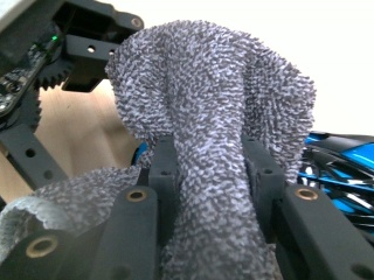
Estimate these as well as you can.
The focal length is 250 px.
- greater camera distance (point (345,13), point (50,40)): point (345,13)
- point (149,96) compared to point (332,88), nearer: point (149,96)
- point (122,72) z-depth (centimeters): 8.7
- depth of point (46,95) (centimeters): 18.7
- straight-line distance point (345,13) to point (324,22) (centimeters): 2.1
